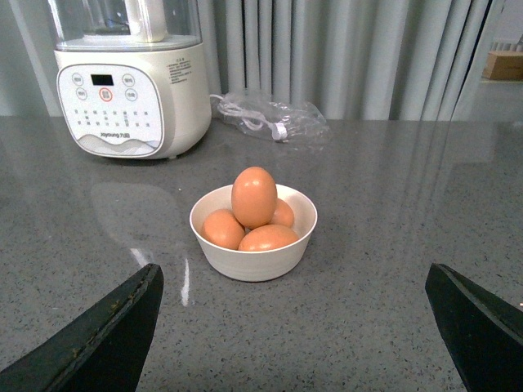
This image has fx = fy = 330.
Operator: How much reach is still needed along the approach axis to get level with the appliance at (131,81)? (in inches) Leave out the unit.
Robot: 14.7
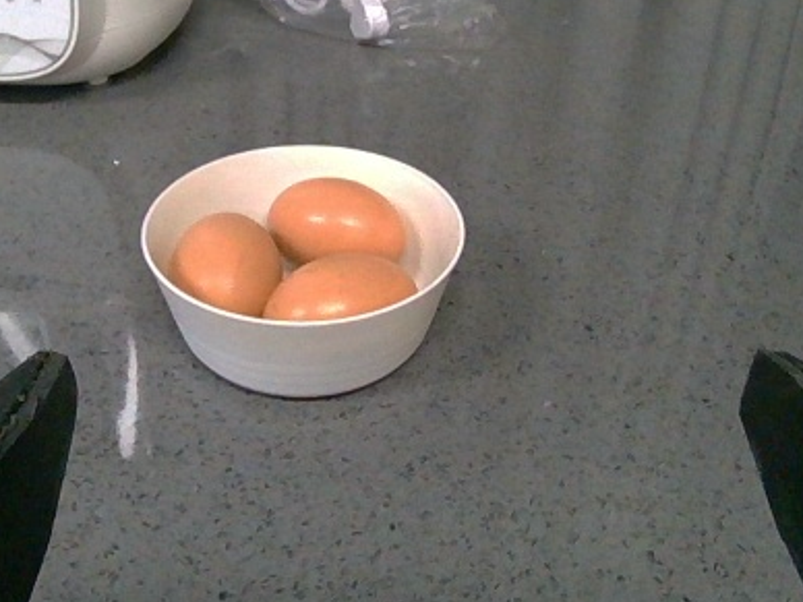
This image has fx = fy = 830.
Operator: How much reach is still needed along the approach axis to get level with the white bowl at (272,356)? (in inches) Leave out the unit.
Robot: 5.2
